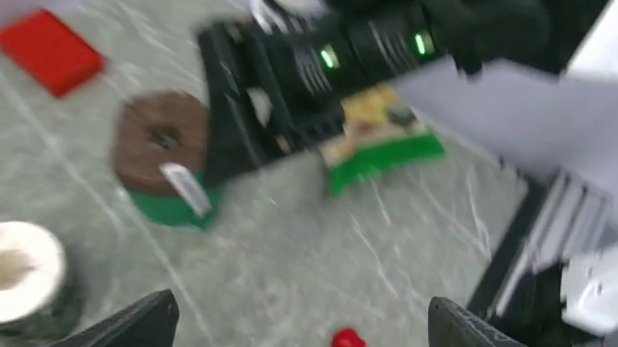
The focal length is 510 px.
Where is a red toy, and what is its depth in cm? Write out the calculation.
Location: (41, 45)
Opposite edges: (16, 22), (84, 81)
Apparent span = sqrt((84 - 16)^2 + (81 - 22)^2) = 90 px
True span ≈ 12.5 cm
Distance = focal length * true span / apparent span = 510 * 12.5 / 90 = 70.8 cm
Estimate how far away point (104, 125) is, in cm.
67.4
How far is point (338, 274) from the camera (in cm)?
63.8
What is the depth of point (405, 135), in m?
0.66
